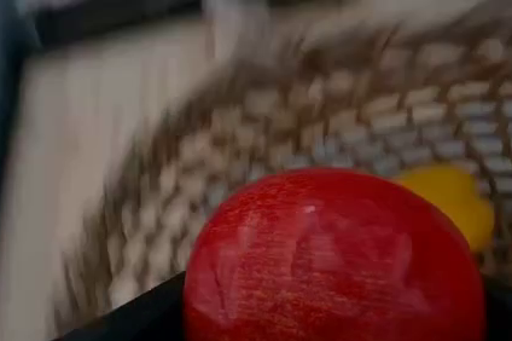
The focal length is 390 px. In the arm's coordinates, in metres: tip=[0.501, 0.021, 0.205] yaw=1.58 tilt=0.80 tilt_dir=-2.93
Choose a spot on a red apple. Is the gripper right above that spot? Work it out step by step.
Red apple: pixel (332, 301)
Where the gripper would land: (335, 289)
Offset right in the picture ≈ 0.002 m
Offset up in the picture ≈ -0.010 m
Picture right, in the arm's axes = (cos(yaw), sin(yaw)) = (cos(1.58), sin(1.58)) = (-0.009, 1.000)
Picture up, in the arm's axes = (-sin(yaw), cos(yaw)) = (-1.000, -0.009)
Move = offset right × picture right + offset up × picture up = 0.002 × (-0.009, 1.000) + (-0.010) × (-1.000, -0.009) = (0.010, 0.002) m
Goal = tip + move = (0.501, 0.021) + (0.010, 0.002) = (0.511, 0.023) m
Distance to move = √(0.010² + 0.002²) = 0.010 m
Lined up (within 0.02 m)? 0.010 < 0.02, so yes
